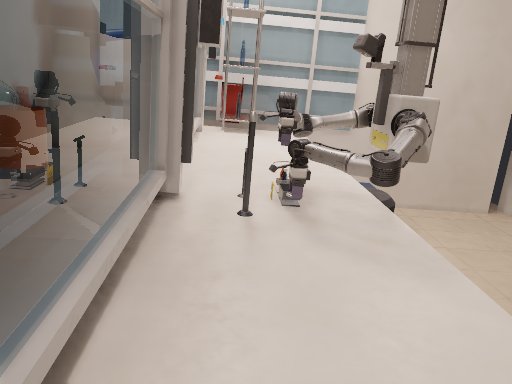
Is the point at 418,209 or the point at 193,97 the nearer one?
the point at 193,97

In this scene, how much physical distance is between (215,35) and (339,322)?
1046 mm

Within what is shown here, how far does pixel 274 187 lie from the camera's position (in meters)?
2.025

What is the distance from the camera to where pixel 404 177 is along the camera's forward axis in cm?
492.9

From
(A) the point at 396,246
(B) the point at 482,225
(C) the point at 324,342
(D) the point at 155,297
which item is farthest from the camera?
(B) the point at 482,225

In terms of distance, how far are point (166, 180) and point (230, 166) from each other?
739 millimetres

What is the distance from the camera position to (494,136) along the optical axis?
15.932ft

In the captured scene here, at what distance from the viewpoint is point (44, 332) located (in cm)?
61.5

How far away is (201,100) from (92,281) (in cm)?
284.5

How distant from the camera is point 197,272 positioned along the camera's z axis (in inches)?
43.78

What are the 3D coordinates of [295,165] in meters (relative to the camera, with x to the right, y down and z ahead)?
(0.146, -0.098, 1.592)

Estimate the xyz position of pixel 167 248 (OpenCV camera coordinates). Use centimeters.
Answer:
(-25.6, 16.3, 124.2)

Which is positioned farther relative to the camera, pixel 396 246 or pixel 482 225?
pixel 482 225

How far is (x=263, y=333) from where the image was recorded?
2.872 feet

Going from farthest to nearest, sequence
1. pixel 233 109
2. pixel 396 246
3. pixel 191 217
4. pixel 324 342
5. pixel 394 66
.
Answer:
pixel 233 109
pixel 394 66
pixel 191 217
pixel 396 246
pixel 324 342

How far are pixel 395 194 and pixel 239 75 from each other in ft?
7.325

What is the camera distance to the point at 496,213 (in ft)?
16.937

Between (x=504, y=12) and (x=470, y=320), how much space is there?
15.191 feet

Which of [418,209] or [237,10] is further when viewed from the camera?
[418,209]

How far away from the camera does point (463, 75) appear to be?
4.654 meters

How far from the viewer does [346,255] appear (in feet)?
4.287

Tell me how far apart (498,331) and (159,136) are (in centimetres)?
121.2

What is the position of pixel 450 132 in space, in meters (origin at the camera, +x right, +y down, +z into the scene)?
(2.178, -0.666, 4.816)
